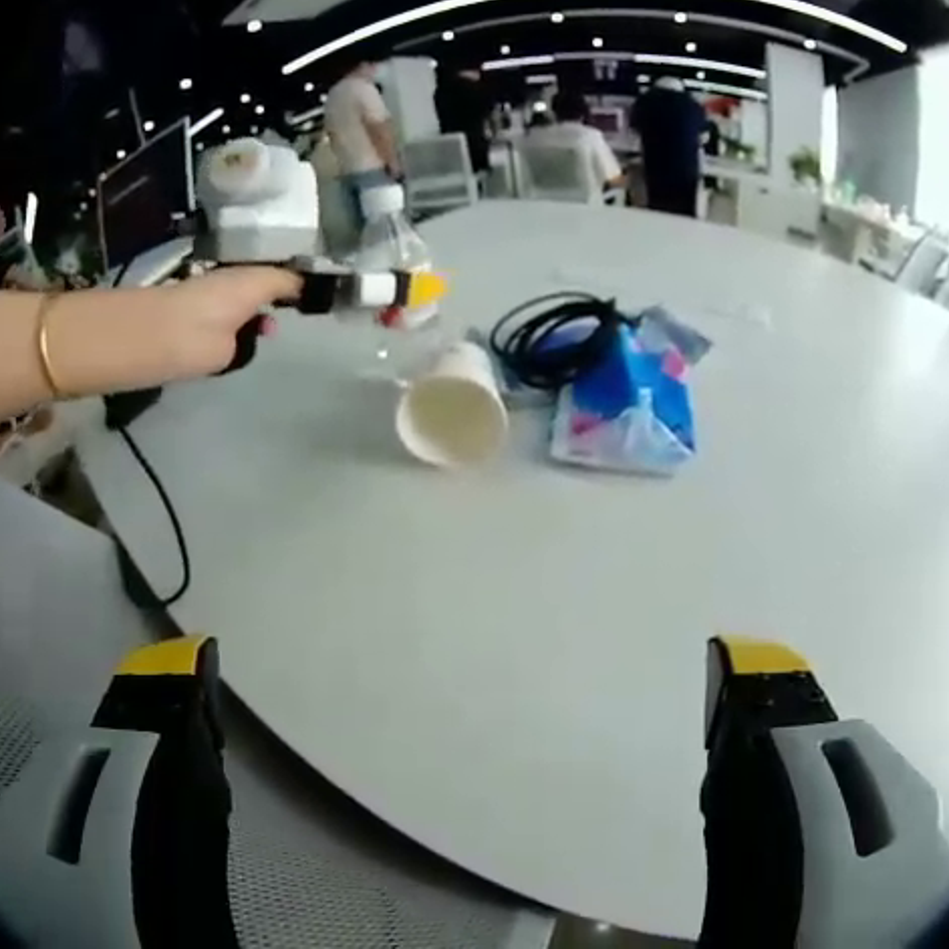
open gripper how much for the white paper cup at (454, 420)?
70 mm

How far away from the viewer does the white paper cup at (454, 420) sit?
283 mm

